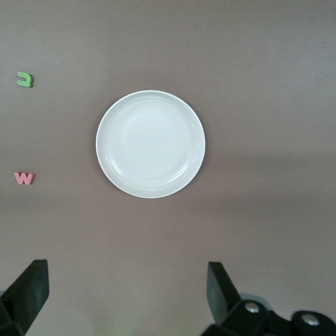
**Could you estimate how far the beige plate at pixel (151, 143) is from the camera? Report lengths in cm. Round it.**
About 51 centimeters from the camera.

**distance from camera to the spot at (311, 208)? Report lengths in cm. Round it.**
56 centimeters.

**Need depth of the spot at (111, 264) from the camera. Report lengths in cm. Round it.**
That's 57 centimeters.

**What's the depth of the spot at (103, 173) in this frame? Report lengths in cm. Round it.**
Depth: 53 centimeters.

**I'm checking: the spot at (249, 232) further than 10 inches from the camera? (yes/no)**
yes

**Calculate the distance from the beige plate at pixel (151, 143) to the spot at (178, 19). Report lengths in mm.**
Around 218 millimeters.

